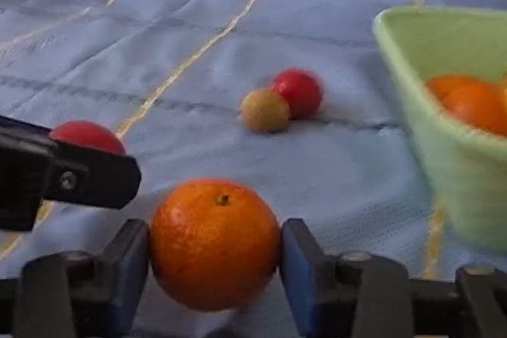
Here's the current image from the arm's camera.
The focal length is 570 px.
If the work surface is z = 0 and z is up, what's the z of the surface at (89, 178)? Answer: around 55 millimetres
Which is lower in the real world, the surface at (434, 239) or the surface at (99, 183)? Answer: the surface at (434, 239)
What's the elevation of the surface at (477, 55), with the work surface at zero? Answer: around 29 millimetres
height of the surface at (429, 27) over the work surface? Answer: around 44 millimetres
